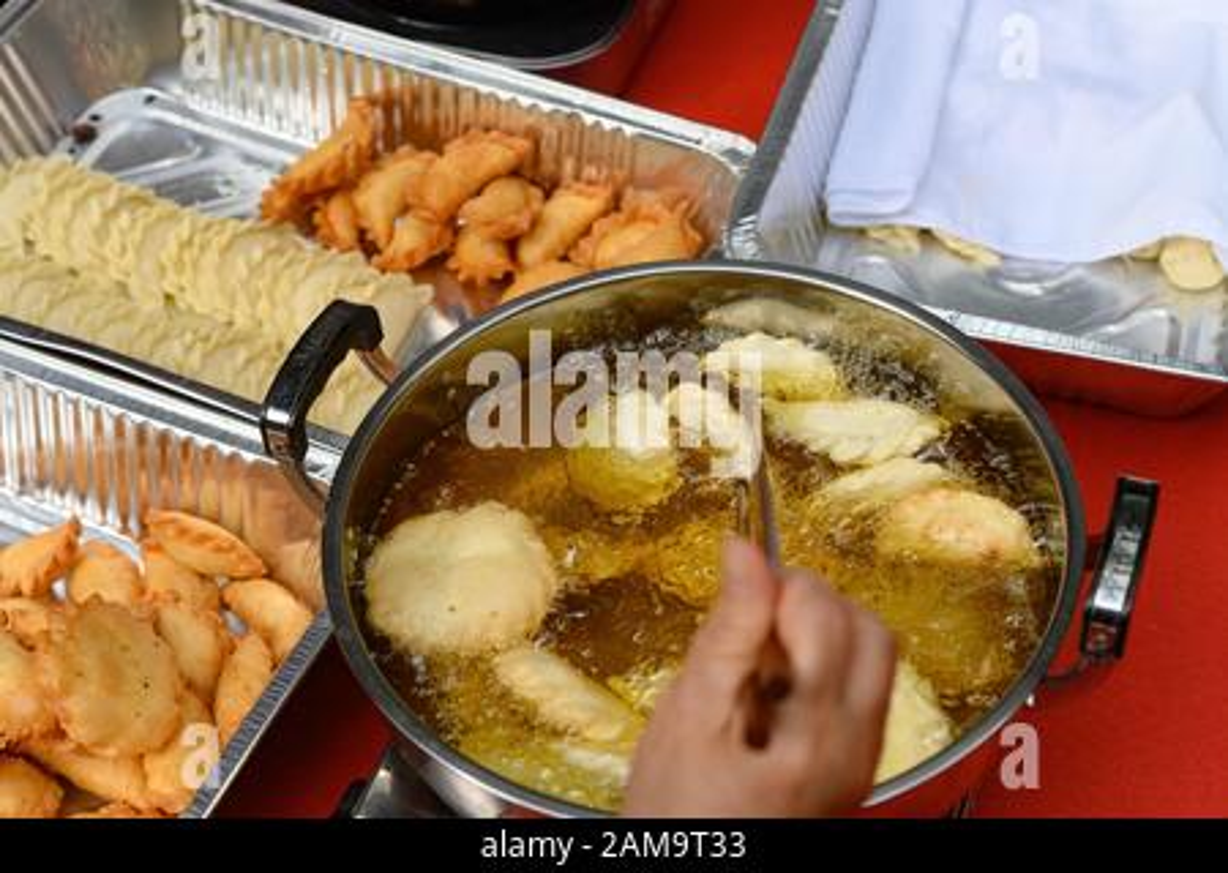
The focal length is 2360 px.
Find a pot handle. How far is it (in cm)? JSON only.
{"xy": [312, 383], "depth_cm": 108.6}
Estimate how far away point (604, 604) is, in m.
1.079
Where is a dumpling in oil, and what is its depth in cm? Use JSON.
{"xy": [459, 582], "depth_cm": 107.1}
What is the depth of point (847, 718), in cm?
75.2
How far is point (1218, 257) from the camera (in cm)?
144.6
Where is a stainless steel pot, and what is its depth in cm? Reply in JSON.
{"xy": [634, 320], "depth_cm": 117.7}
